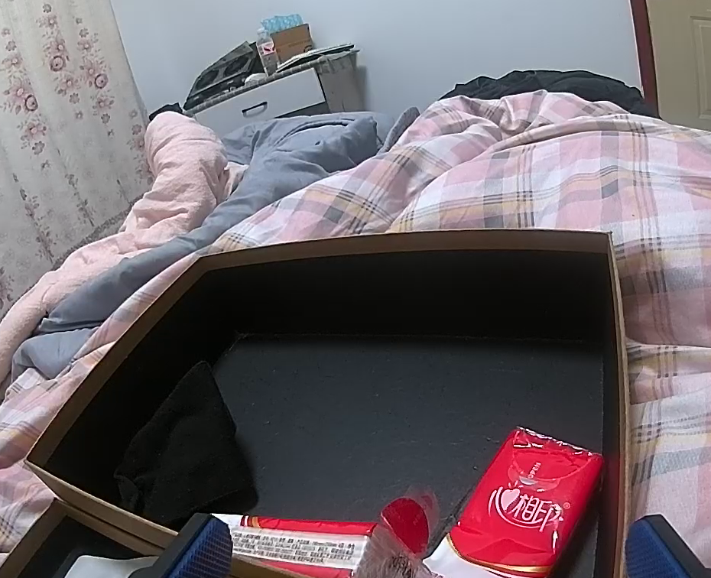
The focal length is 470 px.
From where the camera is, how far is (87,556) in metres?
0.220

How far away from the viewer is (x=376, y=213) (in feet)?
1.472

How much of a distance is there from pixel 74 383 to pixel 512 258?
1.137ft

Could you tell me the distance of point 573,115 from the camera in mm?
593

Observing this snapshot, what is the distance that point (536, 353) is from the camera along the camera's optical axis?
296 mm

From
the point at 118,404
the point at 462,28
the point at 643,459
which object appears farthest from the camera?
the point at 462,28

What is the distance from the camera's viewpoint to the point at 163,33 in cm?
205.7

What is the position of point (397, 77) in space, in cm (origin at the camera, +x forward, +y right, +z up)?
(197.4, 15.5, 95.6)

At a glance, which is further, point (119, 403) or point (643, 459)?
point (119, 403)

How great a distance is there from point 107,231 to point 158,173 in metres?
1.284

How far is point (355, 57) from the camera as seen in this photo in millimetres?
1965

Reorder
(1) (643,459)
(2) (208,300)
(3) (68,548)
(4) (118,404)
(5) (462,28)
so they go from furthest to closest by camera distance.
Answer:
(5) (462,28) > (2) (208,300) > (4) (118,404) > (3) (68,548) > (1) (643,459)

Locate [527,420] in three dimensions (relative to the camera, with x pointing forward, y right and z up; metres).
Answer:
(0.253, 0.099, -0.075)

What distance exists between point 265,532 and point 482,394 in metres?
0.170

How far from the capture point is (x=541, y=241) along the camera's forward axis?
0.900 ft

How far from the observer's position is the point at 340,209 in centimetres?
45.1

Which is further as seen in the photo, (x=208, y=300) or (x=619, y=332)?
(x=208, y=300)

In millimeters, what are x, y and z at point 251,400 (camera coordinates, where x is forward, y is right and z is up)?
(346, -79, -81)

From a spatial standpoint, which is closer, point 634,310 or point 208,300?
point 634,310

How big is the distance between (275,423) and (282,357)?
0.235ft

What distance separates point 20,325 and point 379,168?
18.41 inches

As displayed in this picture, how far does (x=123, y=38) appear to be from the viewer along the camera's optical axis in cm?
180.7

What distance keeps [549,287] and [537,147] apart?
0.547ft
